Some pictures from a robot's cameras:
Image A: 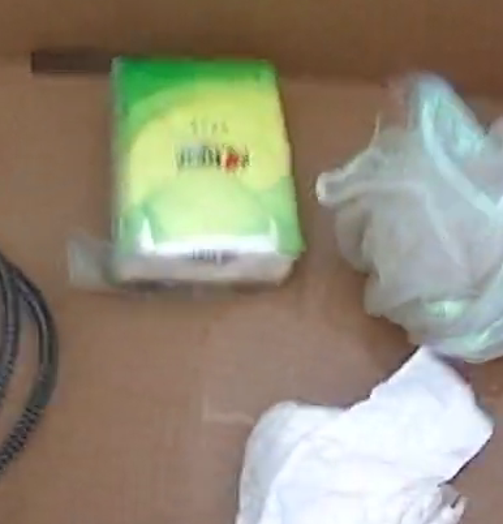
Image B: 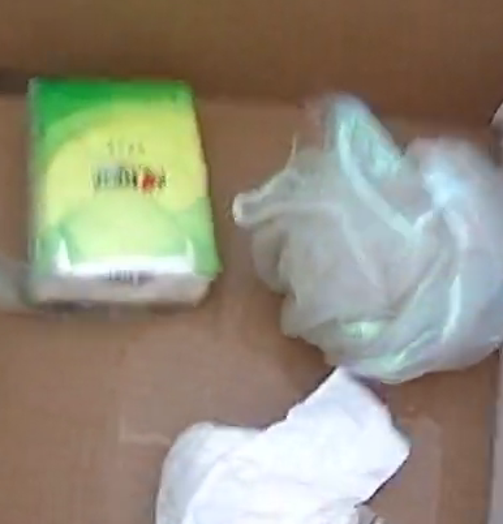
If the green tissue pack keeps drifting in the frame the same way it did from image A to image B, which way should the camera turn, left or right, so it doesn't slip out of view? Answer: left
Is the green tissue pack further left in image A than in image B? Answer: no
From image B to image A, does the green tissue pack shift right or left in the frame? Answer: right
